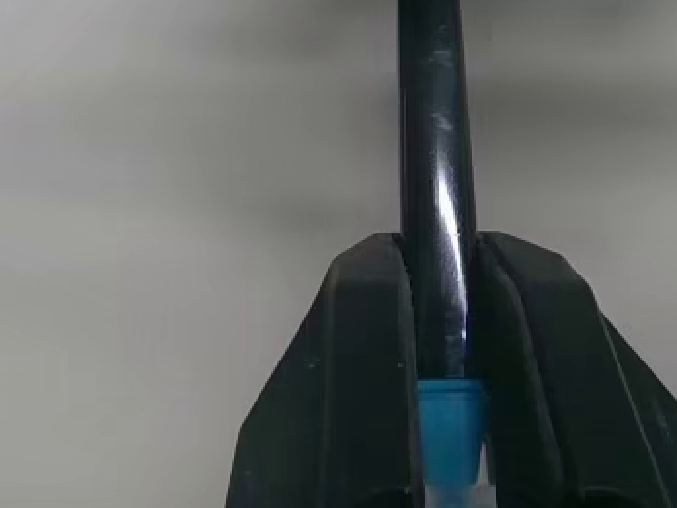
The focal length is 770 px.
Where along the depth axis is the spot at (557, 477), counting from the camera?
a: 3 centimeters
b: 6 centimeters
b
What's the camera depth reading for the spot at (404, 319)?
a: 7 centimeters
b: 3 centimeters
c: 16 centimeters
d: 2 centimeters
a
Are the camera and the spot at (500, 270) separated by more than 16 centimeters?
a: Yes
b: No
b
